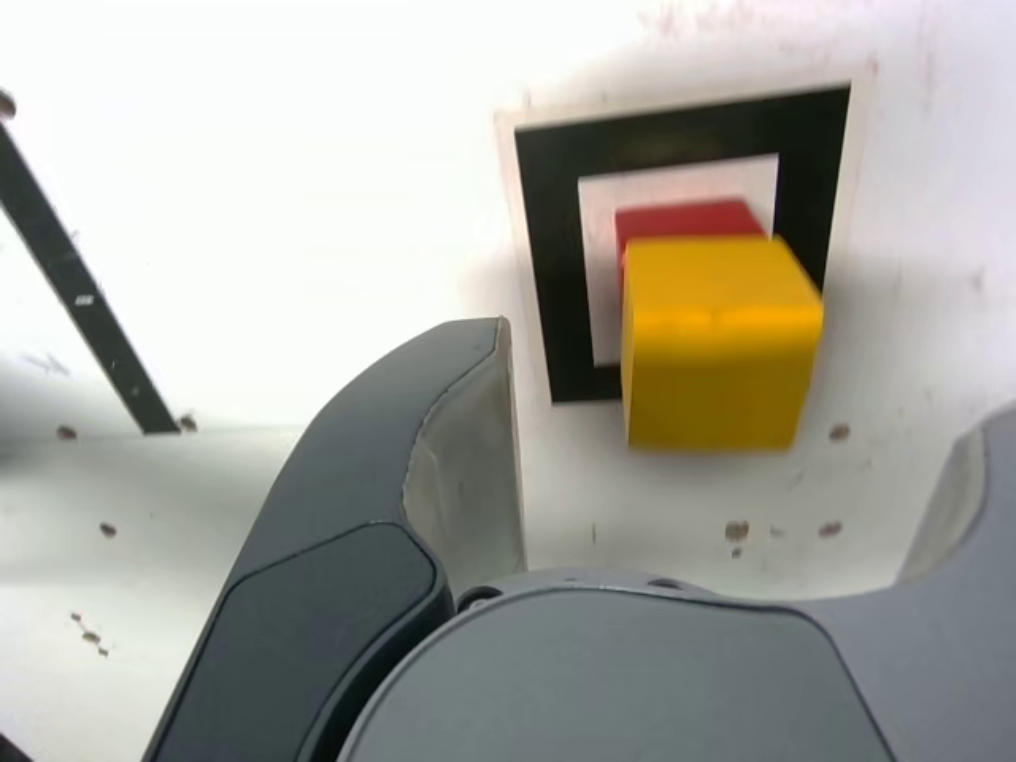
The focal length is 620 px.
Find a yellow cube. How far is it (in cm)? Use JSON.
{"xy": [718, 338], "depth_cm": 13.4}
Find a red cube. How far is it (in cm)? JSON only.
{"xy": [680, 221], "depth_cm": 19.0}
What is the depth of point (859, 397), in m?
0.232
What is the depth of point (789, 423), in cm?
14.5
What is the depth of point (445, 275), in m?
0.222
